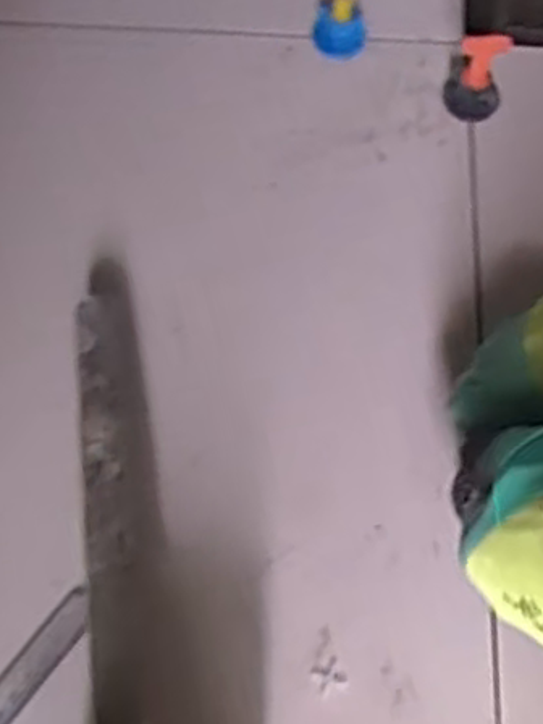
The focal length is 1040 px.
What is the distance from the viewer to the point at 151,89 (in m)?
0.58

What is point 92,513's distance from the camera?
1.458 feet

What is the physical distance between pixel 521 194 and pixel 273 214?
0.455ft

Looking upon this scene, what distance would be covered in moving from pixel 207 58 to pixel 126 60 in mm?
46

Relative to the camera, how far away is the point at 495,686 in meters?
0.47

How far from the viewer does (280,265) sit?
55.4cm

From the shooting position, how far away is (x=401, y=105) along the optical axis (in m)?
0.59

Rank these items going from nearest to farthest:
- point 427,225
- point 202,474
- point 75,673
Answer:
point 75,673 < point 202,474 < point 427,225

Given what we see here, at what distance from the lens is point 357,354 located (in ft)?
1.77

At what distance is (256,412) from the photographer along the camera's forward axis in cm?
52.6

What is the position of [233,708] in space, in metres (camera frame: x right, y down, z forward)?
(-0.016, 0.149, 0.456)

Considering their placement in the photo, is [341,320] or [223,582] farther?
[341,320]

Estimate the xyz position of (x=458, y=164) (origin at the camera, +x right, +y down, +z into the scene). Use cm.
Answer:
(10.5, -11.2, 58.2)

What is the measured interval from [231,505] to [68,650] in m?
0.10

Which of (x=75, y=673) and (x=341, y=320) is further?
(x=341, y=320)

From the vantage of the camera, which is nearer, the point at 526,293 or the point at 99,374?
the point at 99,374

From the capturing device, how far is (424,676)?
0.47 m

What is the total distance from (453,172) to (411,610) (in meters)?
0.24

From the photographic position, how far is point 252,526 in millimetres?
497

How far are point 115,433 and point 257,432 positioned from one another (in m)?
0.09

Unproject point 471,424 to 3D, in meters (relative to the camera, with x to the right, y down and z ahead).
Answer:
(0.089, 0.027, 0.464)

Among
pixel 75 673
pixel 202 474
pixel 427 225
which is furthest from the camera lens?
pixel 427 225

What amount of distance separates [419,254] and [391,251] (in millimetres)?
15
